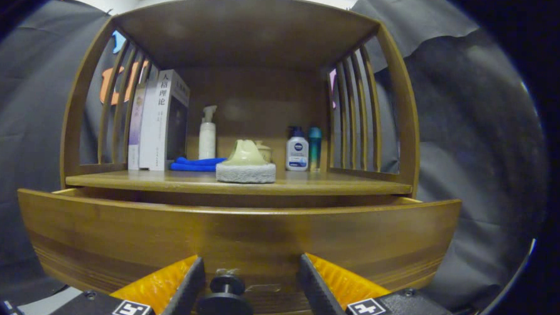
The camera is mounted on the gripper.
<question>i need the depth for the blue cloth near (x=195, y=164)
1. 0.734m 2. 1.370m 3. 0.394m</question>
<answer>3</answer>
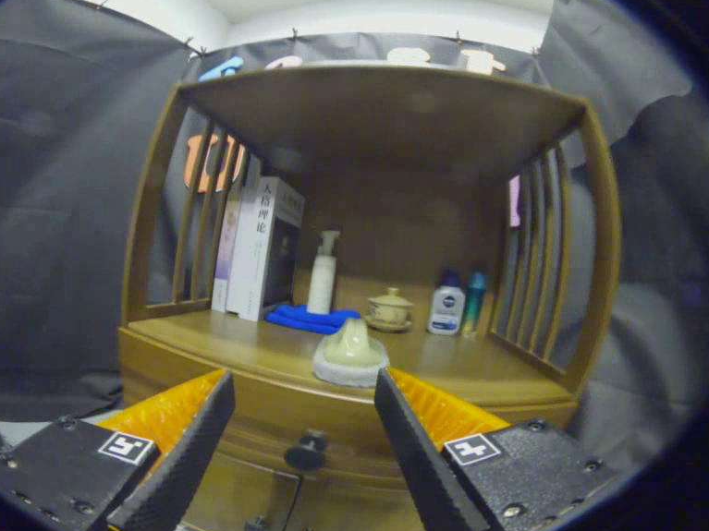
<question>i need the depth for the countertop near (x=254, y=349)
1. 0.315m 2. 0.173m</question>
<answer>1</answer>
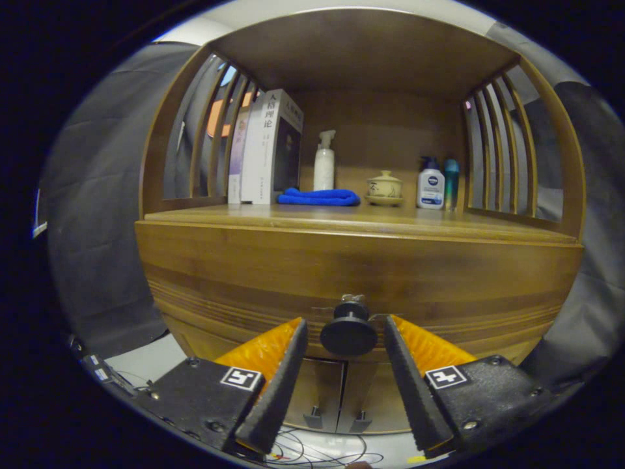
<question>i need the depth for the folded blue cloth near (x=318, y=196)
1. 0.350m 2. 0.223m</question>
<answer>1</answer>
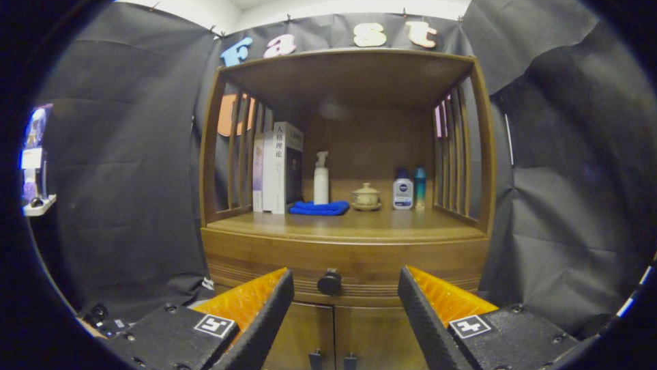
<question>i need the depth for the countertop near (x=344, y=224)
1. 0.451m 2. 0.223m</question>
<answer>1</answer>
